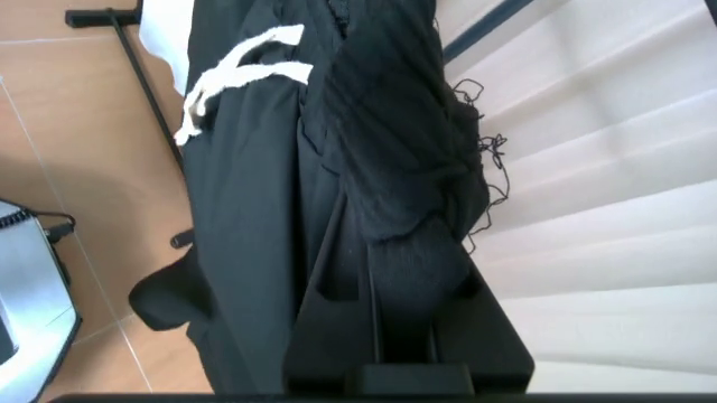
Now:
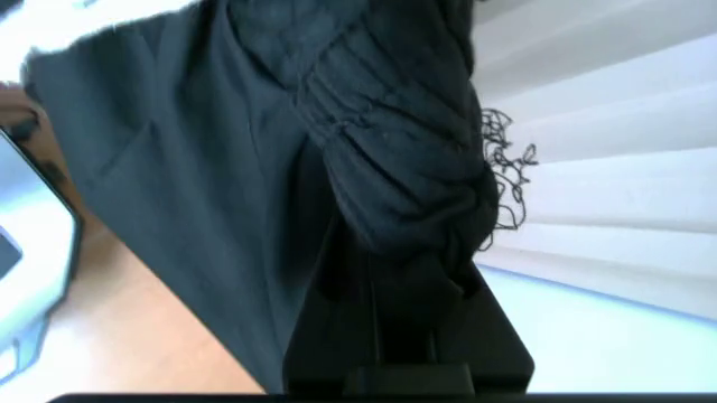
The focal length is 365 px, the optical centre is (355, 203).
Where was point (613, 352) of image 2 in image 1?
out of view
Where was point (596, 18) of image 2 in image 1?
[528, 186]
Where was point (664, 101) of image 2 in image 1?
[587, 250]
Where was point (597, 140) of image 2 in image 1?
[544, 280]
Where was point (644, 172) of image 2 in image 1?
[585, 309]
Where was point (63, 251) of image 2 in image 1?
[55, 350]
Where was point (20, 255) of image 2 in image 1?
[16, 350]
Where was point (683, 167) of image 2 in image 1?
[613, 305]
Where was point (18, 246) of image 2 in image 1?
[16, 342]
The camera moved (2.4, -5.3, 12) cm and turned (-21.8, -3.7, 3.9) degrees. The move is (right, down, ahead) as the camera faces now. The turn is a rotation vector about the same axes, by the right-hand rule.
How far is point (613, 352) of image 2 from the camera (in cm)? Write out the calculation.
Match in image 1: out of view, so can't triangulate
Estimated depth ≈ 85.2 cm
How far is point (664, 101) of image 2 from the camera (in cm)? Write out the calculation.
Match in image 1: (587, 250)
Lens distortion: too large to triangulate
Estimated depth ≈ 61.0 cm
